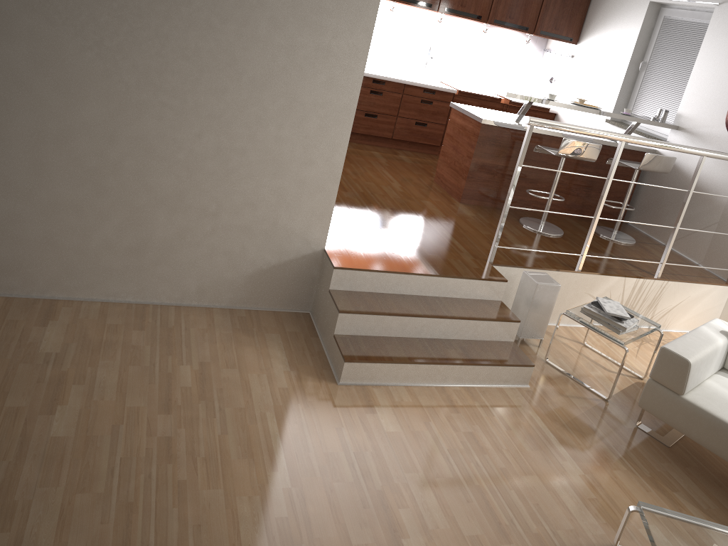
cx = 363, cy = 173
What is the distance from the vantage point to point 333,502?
2567 millimetres

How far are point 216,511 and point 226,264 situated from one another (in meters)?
1.58

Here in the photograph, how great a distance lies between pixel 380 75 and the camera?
681 centimetres

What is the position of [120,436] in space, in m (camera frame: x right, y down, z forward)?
(-1.04, 1.12, 2.65)

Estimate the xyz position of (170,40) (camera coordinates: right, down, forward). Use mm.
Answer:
(-1017, -696, 3267)

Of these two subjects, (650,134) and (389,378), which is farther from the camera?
(650,134)

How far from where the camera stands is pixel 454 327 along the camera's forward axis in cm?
378

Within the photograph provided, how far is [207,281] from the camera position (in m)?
3.76

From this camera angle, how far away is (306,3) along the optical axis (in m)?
3.41

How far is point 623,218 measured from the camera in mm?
6212

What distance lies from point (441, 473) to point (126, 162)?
226cm

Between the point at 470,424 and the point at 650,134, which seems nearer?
the point at 470,424

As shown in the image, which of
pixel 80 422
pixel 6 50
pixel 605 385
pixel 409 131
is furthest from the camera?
pixel 409 131

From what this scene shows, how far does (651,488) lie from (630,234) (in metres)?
3.15

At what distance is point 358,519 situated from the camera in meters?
2.51

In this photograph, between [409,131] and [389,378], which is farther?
[409,131]

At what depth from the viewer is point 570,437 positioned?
3.36m

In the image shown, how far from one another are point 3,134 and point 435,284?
2.58 m

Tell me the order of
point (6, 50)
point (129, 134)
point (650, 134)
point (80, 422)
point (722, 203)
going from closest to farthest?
point (80, 422) < point (6, 50) < point (129, 134) < point (722, 203) < point (650, 134)

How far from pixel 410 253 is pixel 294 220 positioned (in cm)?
86

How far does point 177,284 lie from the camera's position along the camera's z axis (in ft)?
12.2

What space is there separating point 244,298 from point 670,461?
2570 millimetres

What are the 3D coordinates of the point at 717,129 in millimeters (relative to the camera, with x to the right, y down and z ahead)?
(3079, -386, 5420)
